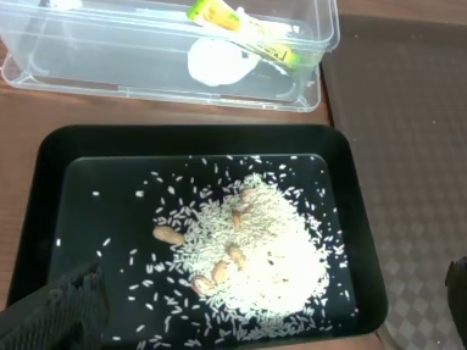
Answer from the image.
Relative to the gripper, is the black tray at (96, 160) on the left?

yes

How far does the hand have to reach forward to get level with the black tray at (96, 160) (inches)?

Looking down the gripper's axis, the fingertips are behind the black tray at (96, 160) by 9.7 in.

